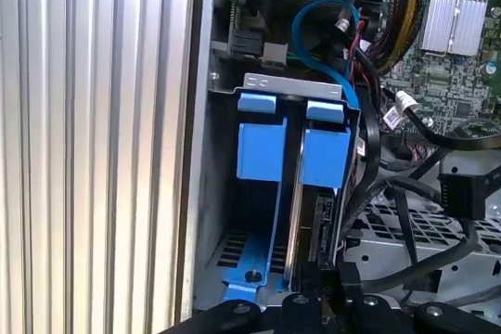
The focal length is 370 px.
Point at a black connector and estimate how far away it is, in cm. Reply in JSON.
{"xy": [462, 191], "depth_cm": 11.6}
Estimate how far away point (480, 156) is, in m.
0.321
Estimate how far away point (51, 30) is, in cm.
30.4
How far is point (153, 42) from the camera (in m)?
0.308
